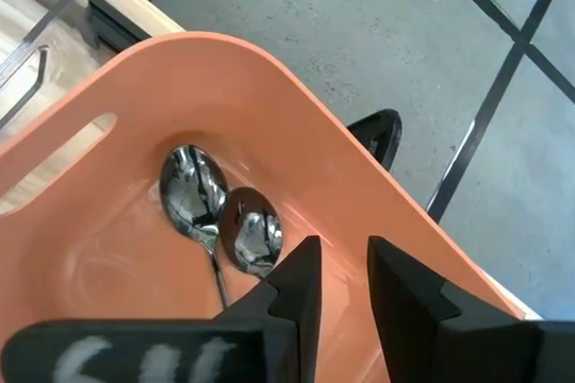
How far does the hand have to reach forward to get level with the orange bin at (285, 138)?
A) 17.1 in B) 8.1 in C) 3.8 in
C) 3.8 in
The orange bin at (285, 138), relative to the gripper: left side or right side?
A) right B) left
B) left
